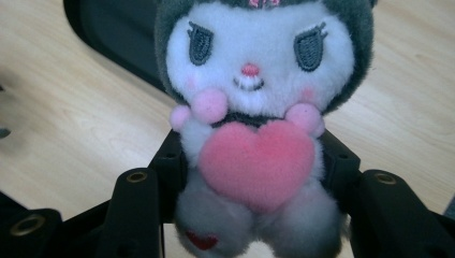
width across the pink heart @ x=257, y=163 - 3.3 centimeters
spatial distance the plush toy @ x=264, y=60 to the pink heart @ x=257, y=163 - 3.2 centimeters
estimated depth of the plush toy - 7.2 centimeters
